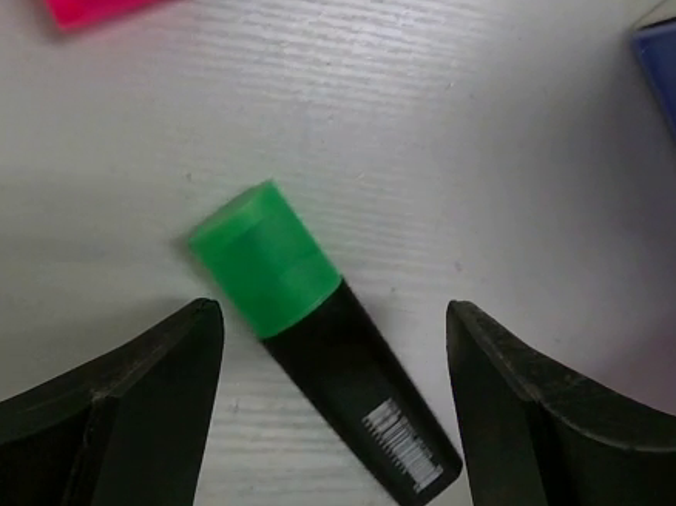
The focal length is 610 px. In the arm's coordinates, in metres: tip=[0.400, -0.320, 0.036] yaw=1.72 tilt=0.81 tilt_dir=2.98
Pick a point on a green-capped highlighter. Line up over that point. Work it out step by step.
Green-capped highlighter: pixel (329, 354)
Spot straight below the gripper: (326, 306)
Offset right in the image ≈ 0.002 m
Offset up in the image ≈ -0.014 m
Image right, in the arm's axes = (cos(yaw), sin(yaw)) = (cos(1.72), sin(1.72)) = (-0.149, 0.989)
Image up, in the arm's axes = (-sin(yaw), cos(yaw)) = (-0.989, -0.149)
Move = offset right · image right + offset up · image up = 0.002 · (-0.149, 0.989) + (-0.014) · (-0.989, -0.149) = (0.014, 0.004) m
Goal = tip + move = (0.400, -0.320) + (0.014, 0.004) = (0.414, -0.316) m
Length of the move = √(0.014² + 0.004²) = 0.015 m
Lined up before moving (within 0.02 m)? 0.015 < 0.02, so yes
